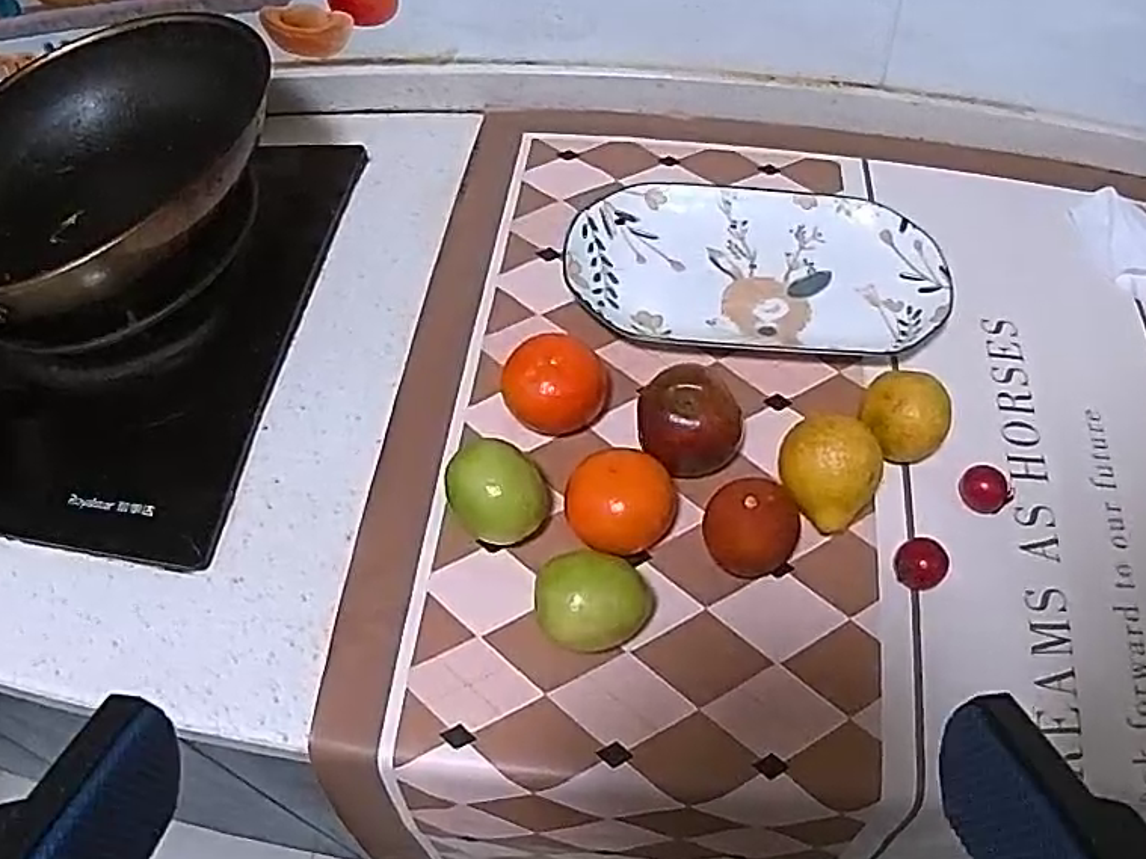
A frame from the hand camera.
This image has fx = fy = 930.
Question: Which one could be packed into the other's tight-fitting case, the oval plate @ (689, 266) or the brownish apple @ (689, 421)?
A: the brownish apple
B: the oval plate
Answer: A: the brownish apple

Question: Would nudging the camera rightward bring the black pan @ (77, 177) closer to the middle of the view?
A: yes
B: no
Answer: B: no

